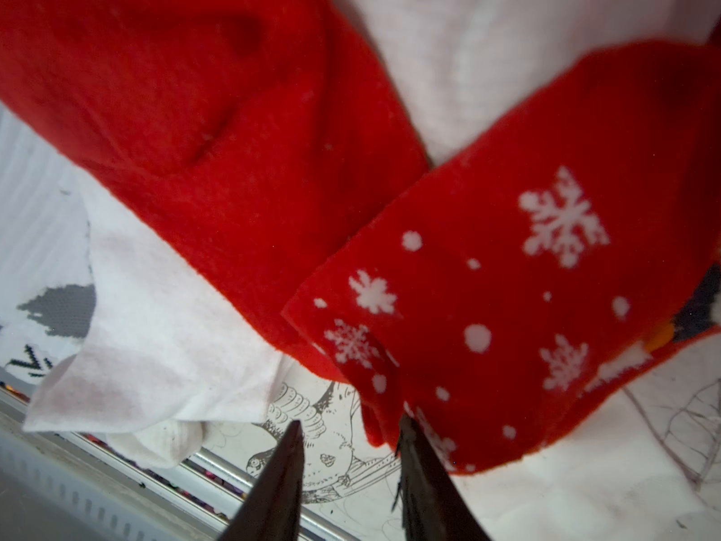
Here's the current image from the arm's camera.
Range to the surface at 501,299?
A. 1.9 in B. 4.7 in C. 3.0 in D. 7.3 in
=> C.
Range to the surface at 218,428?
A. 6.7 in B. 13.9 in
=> A.
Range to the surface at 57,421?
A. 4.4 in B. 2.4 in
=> A.
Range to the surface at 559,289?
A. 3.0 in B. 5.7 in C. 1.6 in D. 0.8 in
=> A.
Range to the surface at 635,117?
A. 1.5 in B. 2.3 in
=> B.
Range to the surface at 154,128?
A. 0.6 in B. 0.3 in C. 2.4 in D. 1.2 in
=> C.
